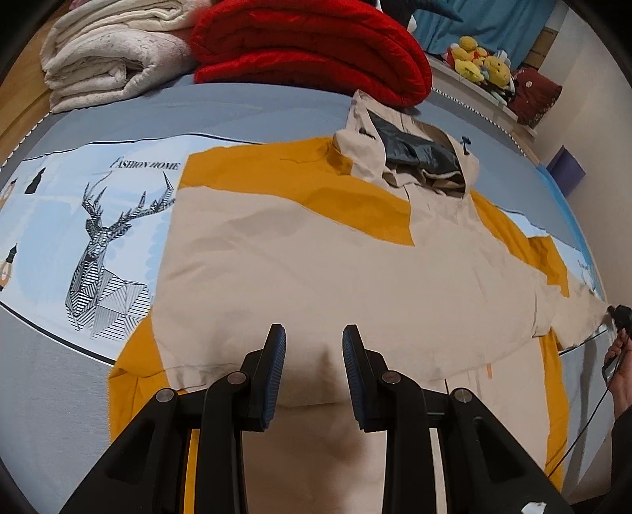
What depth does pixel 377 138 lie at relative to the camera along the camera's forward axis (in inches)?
12.08

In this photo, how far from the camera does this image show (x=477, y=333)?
0.725 ft

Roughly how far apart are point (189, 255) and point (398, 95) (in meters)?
0.562

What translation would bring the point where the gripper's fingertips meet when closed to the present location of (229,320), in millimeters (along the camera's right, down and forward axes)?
(-61, 3, 32)

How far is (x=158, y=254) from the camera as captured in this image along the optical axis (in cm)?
20.4

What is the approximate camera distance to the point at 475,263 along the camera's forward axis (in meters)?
0.273

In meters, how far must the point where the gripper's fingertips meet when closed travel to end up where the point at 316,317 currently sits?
0.059

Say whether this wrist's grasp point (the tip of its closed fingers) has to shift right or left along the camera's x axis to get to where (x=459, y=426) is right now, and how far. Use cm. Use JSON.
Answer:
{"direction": "right", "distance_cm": 4.3}

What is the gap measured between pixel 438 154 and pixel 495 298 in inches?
8.59

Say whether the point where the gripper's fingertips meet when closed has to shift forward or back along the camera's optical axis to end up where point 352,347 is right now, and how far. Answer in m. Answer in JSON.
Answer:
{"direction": "back", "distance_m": 0.032}

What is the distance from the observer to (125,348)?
5.50 inches

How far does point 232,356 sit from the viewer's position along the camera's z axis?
0.155m

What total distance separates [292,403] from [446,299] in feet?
0.614

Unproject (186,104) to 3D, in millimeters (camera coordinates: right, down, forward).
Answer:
(-242, -310, 333)

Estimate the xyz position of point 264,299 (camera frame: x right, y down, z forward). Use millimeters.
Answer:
(-38, 24, 181)

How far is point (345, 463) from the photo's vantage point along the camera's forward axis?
140 millimetres

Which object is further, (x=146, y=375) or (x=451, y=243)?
(x=451, y=243)

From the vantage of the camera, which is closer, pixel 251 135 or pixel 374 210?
pixel 374 210

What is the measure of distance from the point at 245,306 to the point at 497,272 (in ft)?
1.107

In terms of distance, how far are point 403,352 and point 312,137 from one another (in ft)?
1.068

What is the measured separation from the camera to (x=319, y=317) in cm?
19.0

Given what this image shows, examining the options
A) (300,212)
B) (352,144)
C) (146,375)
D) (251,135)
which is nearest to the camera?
(146,375)

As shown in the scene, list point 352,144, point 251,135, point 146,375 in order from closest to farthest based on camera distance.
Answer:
point 146,375 < point 352,144 < point 251,135

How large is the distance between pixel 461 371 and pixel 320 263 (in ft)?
0.593

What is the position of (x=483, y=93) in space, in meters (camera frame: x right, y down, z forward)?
(0.785, -0.811, 0.685)

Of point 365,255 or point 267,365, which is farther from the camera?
point 365,255

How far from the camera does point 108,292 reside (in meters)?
0.172
